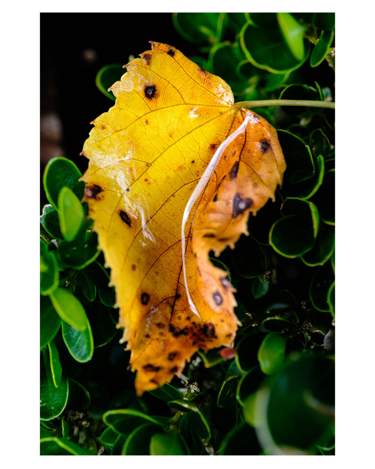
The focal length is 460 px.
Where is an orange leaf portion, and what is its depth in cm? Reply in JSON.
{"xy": [175, 205], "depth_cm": 11.2}
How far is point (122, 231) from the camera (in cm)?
10.6
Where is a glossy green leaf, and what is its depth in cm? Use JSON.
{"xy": [301, 402], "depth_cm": 9.0}
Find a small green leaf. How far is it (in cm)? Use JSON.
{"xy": [50, 390], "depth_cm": 11.5}
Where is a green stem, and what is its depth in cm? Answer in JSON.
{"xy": [285, 103], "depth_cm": 11.2}
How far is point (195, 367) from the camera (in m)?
0.128
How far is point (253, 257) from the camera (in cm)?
11.9
